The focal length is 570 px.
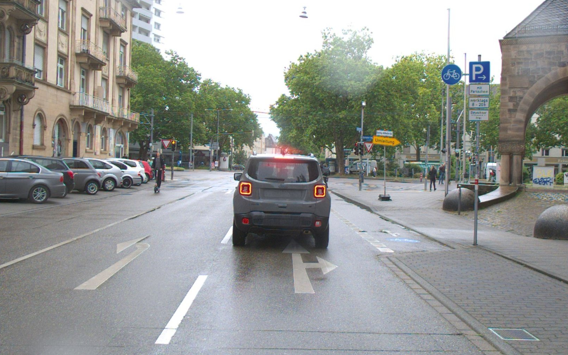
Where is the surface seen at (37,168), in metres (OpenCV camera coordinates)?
(-8.38, -0.29, 19.38)

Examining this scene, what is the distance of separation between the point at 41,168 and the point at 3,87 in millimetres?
10964

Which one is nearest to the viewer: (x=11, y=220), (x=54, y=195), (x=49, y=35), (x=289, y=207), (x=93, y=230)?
(x=289, y=207)

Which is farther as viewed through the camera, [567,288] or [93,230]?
[93,230]

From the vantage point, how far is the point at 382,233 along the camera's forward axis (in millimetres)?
13466

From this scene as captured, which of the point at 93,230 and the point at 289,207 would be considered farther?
the point at 93,230

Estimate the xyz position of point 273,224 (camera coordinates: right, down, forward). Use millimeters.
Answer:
(-183, 769, 9800)

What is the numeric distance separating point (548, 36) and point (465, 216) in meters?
10.6

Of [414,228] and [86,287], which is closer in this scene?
[86,287]

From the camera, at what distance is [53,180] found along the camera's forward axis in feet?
64.0

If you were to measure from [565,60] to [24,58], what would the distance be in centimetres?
2724

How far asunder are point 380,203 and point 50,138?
2280 centimetres

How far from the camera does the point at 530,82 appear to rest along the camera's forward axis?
24.1 metres

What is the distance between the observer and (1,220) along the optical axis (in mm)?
14737

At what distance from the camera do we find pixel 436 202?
22.7m

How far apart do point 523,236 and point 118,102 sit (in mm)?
43475

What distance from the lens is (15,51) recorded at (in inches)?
1194

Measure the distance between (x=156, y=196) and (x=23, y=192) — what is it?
736 centimetres

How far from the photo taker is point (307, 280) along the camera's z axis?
7.53m

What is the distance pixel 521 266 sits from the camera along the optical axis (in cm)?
893

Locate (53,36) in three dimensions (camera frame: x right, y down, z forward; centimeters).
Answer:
(-1444, -843, 3556)

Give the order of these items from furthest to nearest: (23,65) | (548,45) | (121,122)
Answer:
(121,122) → (23,65) → (548,45)

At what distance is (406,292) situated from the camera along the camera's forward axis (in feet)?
23.2
